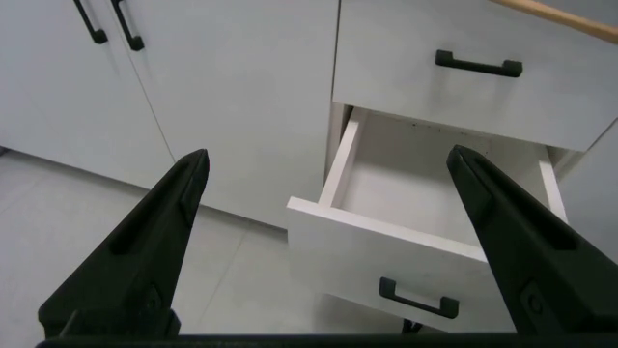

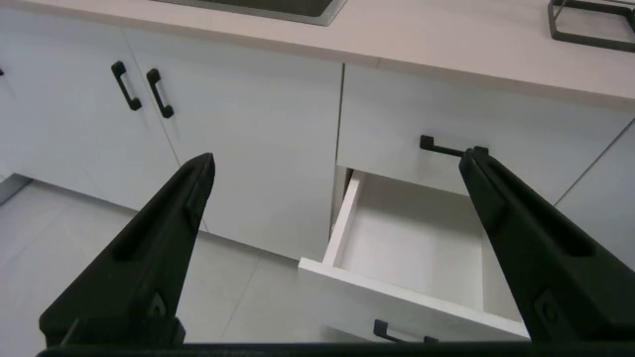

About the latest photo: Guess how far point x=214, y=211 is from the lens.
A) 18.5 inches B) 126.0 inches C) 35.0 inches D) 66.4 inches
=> C)
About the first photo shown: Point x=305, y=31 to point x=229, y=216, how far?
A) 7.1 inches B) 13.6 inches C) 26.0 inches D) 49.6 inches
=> C)
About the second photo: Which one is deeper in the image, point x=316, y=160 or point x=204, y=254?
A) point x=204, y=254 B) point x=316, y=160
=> A)
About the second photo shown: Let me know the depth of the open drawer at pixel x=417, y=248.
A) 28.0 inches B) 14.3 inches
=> A)
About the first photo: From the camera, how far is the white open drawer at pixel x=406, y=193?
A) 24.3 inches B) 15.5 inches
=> A)
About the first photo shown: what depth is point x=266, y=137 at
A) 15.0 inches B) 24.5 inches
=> B)
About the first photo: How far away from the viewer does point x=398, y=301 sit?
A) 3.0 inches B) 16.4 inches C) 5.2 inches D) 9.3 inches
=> B)
